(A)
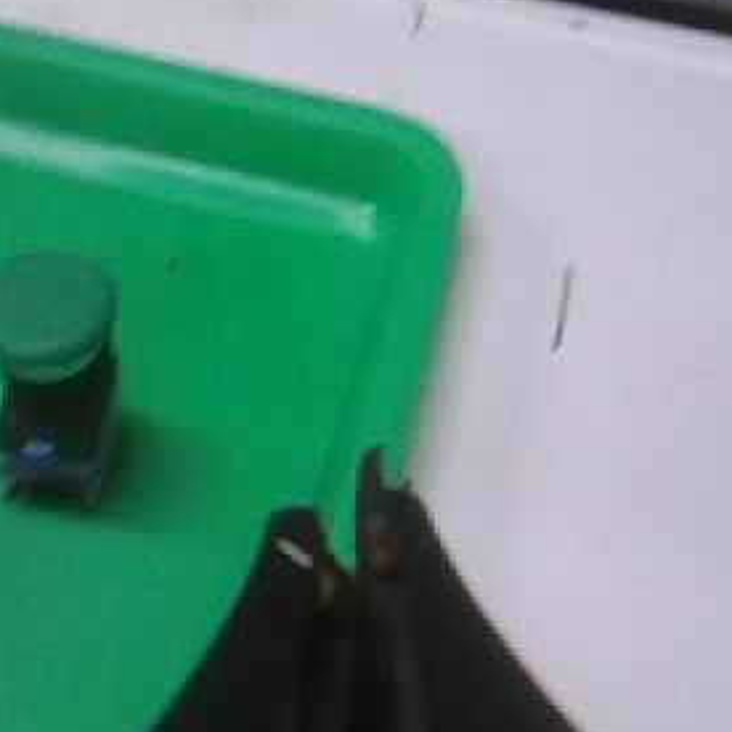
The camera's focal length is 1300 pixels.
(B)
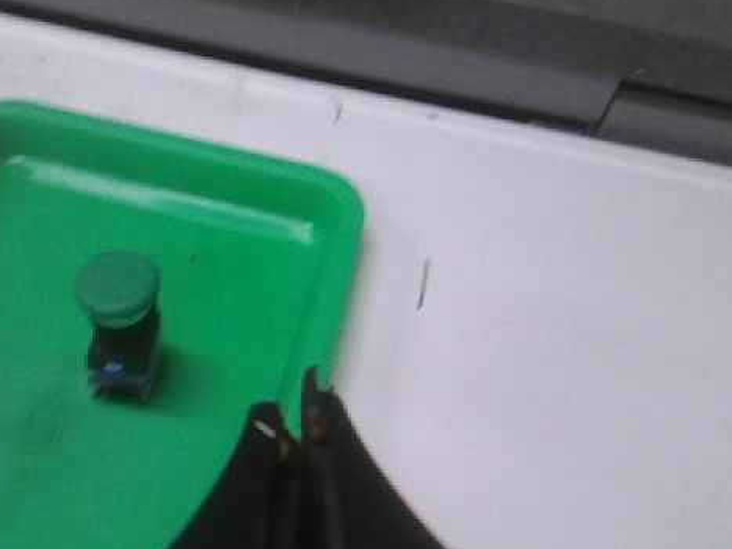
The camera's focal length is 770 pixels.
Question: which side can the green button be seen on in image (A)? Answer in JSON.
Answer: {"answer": "left"}

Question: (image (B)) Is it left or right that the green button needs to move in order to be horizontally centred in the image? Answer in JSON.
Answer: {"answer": "right"}

